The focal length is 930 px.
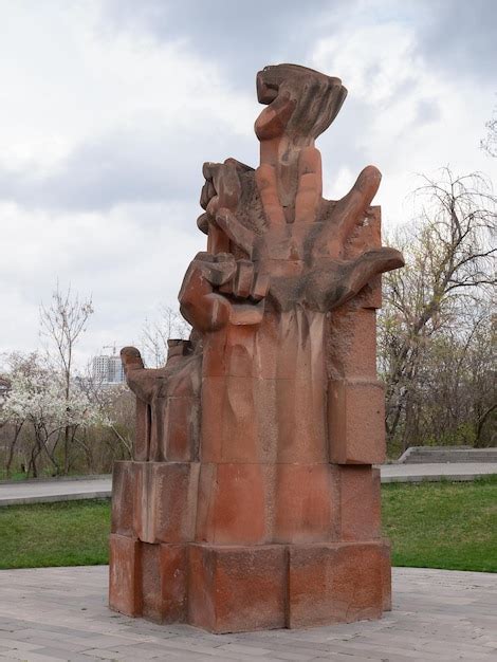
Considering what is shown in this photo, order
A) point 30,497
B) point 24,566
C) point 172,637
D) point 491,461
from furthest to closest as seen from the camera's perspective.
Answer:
point 491,461
point 30,497
point 24,566
point 172,637

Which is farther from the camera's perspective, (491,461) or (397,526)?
(491,461)

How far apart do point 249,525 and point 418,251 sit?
2369cm

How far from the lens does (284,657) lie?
579 cm

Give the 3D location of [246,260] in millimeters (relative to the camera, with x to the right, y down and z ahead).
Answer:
(-12, -545, 7203)

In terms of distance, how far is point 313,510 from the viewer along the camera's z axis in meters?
7.04

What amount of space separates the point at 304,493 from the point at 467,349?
2384 centimetres

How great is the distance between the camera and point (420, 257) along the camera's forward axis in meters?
29.3

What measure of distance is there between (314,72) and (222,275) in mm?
2047

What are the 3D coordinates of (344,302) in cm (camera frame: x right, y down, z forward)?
(75, -22, 728)

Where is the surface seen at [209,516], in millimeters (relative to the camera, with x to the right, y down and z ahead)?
(-285, 1372, 6871)

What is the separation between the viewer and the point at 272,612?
22.0ft

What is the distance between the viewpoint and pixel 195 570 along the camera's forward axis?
22.6 feet

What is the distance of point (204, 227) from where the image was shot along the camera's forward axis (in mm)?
8414

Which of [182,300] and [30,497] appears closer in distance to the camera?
[182,300]

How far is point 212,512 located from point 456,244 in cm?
2283

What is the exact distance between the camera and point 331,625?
682cm

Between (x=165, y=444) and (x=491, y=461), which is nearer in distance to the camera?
(x=165, y=444)

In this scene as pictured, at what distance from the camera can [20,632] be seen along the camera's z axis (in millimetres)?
6531

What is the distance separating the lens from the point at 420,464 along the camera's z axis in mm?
22625

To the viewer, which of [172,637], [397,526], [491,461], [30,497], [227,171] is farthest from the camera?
[491,461]

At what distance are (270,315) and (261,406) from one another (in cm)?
72

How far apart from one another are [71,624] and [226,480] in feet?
5.17
